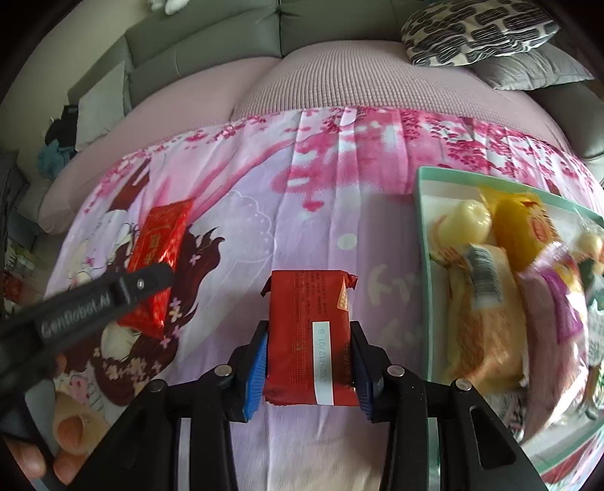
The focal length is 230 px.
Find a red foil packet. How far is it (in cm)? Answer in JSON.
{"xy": [309, 369], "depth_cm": 9.2}
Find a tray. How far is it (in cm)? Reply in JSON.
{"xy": [441, 188], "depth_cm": 15.6}
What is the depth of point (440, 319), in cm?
12.7
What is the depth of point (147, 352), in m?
0.156
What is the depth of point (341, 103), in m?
0.271
